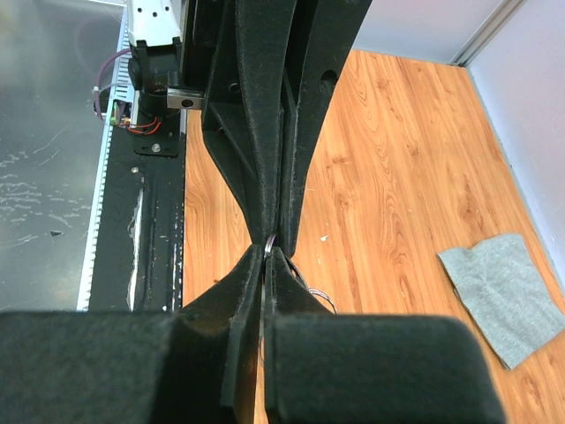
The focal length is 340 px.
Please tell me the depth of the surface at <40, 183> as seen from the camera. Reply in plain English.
Looks like 49.2cm.
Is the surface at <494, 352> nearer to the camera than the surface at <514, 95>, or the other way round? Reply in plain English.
That's the surface at <494, 352>.
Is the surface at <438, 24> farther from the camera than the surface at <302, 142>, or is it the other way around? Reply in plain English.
The surface at <438, 24> is further away.
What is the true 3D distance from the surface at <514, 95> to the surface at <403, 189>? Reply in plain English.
It's about 40.4cm.
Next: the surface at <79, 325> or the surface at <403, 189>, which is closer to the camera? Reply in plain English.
the surface at <79, 325>
